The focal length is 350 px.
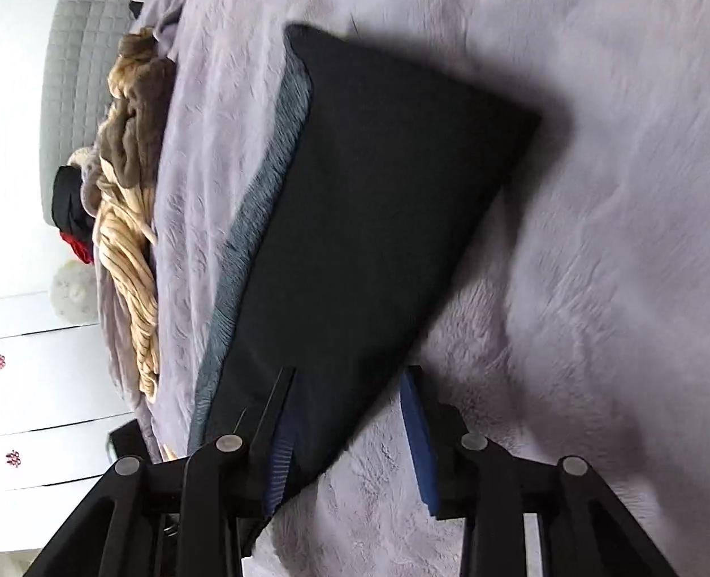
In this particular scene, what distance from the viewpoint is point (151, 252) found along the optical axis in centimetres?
61.7

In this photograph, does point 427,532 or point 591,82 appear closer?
point 591,82

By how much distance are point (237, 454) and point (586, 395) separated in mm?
95

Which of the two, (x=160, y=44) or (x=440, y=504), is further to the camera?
(x=160, y=44)

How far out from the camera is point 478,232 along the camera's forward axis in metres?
0.104

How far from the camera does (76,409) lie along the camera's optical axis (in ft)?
5.368

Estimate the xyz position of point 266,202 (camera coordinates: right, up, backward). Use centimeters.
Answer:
(-4.9, 4.8, -18.4)

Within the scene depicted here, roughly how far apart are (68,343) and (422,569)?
2.696 meters

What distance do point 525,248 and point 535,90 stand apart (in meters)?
0.048

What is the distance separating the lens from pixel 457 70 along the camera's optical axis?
99mm

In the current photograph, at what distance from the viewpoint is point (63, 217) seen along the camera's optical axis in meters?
1.132

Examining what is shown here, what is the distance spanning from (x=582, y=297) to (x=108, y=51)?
1607 millimetres

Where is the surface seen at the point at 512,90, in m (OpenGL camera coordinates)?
(0.049, 0.060, -0.086)

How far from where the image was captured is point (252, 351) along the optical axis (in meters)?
0.223

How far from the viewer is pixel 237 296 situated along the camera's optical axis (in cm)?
22.6

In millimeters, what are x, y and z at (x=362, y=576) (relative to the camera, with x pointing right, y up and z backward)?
(5, -173, -154)

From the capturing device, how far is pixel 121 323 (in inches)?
31.44

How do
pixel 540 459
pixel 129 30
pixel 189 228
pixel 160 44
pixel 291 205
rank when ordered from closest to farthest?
1. pixel 540 459
2. pixel 291 205
3. pixel 189 228
4. pixel 160 44
5. pixel 129 30

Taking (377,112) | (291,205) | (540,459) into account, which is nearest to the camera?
(540,459)

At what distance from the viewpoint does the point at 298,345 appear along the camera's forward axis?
176 millimetres

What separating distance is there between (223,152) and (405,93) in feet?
0.635

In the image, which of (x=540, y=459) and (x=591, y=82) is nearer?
(x=591, y=82)

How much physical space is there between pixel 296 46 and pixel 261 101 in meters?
0.059
